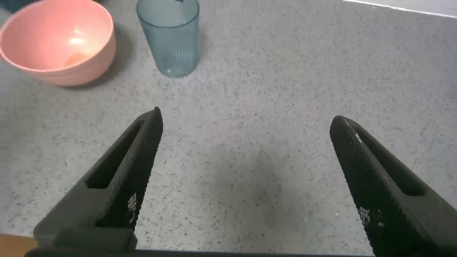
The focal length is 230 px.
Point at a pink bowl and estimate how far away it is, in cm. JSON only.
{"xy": [58, 40], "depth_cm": 37.4}
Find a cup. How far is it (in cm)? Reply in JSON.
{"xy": [167, 16], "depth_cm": 36.2}
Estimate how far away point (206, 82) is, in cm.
39.4
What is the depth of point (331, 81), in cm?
41.7
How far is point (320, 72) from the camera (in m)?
0.424
